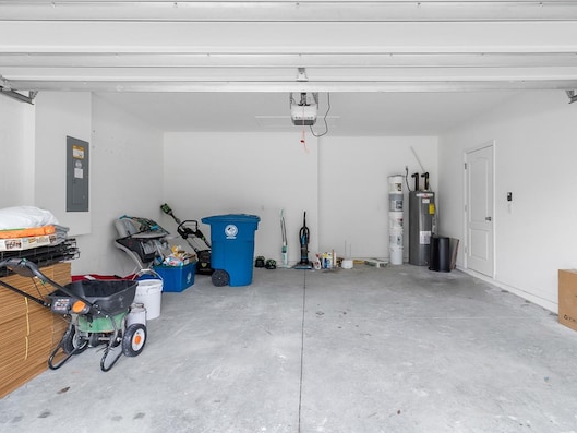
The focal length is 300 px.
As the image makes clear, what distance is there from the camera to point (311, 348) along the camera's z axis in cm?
244

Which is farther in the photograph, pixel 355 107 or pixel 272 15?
pixel 355 107

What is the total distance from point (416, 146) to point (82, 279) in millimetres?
5967

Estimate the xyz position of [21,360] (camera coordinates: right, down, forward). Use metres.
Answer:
(-1.75, 0.95, 2.01)

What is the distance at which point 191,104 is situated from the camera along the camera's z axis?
4281 mm

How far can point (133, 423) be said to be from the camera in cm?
163

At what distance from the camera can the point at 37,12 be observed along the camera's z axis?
1.66 m

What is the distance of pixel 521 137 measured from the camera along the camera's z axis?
3722 millimetres

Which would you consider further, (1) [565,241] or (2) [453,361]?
(1) [565,241]

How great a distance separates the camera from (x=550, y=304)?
128 inches

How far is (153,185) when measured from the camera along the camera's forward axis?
5.66m

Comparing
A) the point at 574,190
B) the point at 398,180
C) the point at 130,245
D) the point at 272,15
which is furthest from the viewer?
the point at 398,180

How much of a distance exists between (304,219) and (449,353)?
3.94m

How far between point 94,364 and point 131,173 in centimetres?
340

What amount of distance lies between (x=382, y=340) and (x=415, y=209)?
383 centimetres

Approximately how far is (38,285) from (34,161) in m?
1.57

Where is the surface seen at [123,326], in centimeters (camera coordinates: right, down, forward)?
(-131, 88, 241)

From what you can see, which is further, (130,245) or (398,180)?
(398,180)

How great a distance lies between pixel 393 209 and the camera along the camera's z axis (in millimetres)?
5892

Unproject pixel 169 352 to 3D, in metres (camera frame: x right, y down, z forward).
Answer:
(-0.95, 1.10, 2.42)

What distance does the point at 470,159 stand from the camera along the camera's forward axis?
16.2 ft

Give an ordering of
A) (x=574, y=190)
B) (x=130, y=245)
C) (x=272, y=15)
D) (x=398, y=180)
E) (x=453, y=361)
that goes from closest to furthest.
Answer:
1. (x=272, y=15)
2. (x=453, y=361)
3. (x=574, y=190)
4. (x=130, y=245)
5. (x=398, y=180)

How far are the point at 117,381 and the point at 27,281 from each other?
2.97 feet
